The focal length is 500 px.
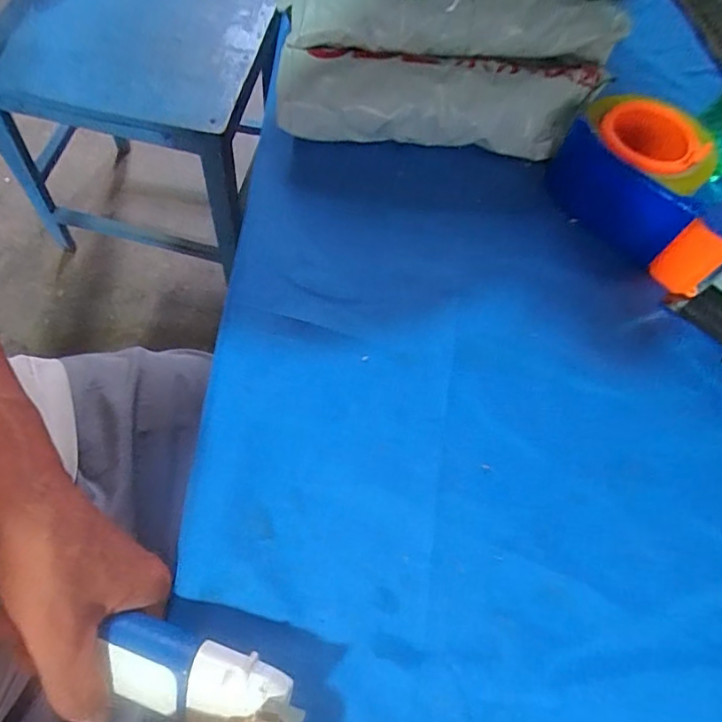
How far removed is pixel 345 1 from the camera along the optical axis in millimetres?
391

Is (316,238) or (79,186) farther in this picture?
(79,186)

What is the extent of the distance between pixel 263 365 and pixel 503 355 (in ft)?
0.549

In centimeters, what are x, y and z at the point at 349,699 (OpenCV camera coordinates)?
(-0.6, 17.6, 25.6)

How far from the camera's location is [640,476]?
328 millimetres

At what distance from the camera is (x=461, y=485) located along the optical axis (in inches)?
12.29

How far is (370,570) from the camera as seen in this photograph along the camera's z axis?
285 mm

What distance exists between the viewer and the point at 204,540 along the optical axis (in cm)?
28.2

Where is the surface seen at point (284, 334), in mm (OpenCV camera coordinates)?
(-54, -18, 347)

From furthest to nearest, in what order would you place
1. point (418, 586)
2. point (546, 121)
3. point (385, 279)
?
point (546, 121) → point (385, 279) → point (418, 586)

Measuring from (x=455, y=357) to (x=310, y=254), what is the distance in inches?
5.23

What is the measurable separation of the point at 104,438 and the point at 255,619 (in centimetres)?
19.8

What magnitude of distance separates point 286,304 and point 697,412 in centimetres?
29.1

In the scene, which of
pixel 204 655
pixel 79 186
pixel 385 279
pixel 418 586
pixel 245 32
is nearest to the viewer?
pixel 204 655

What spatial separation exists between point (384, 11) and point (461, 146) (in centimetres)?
11.6

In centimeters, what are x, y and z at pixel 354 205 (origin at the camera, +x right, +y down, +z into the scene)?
(-0.5, -12.5, 40.4)

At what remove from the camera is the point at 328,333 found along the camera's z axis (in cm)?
35.0

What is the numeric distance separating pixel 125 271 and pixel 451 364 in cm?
95.1

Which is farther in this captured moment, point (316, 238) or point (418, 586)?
point (316, 238)

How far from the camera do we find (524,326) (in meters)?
0.362

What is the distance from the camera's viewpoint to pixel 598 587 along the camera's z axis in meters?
0.293

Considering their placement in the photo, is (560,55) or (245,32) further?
(245,32)

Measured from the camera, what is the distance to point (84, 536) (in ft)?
0.788
